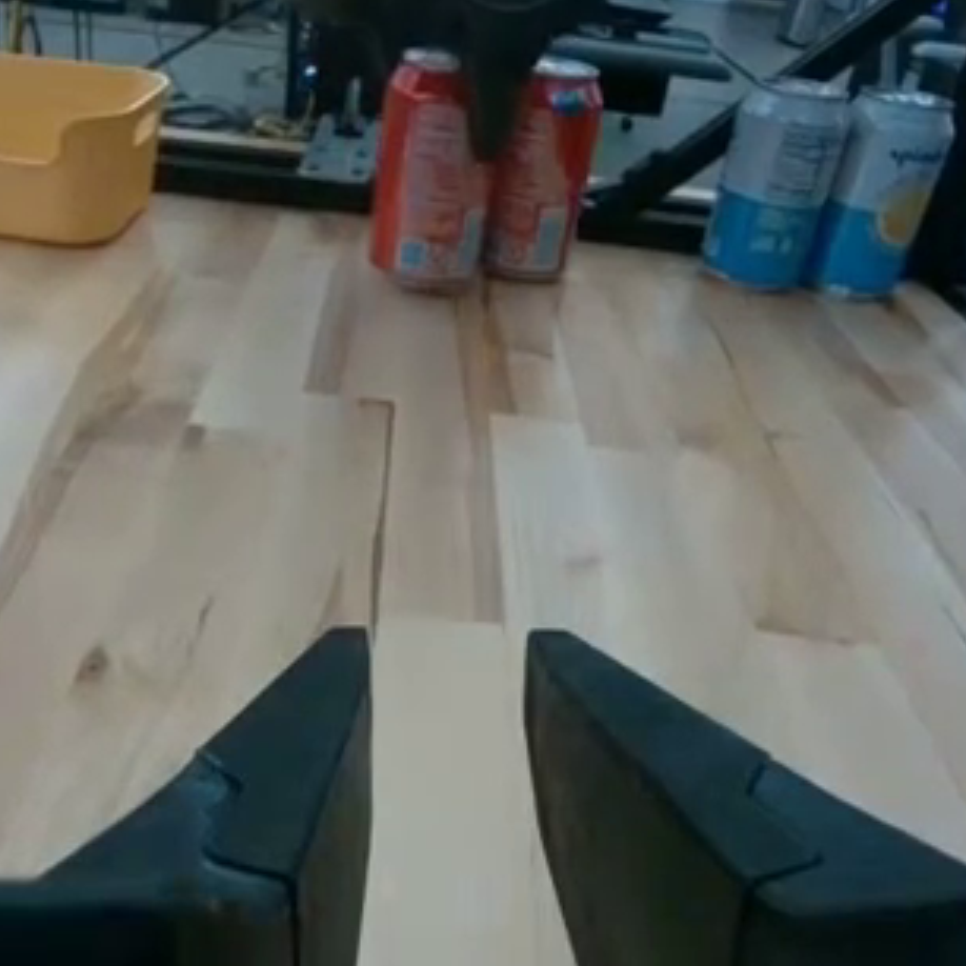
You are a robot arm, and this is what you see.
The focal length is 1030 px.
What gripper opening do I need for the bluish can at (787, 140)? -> about 6.4 cm
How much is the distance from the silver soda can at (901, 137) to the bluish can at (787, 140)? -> about 7.0 cm
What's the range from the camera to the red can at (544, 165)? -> about 59.0 cm
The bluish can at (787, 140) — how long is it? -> about 12.4 cm
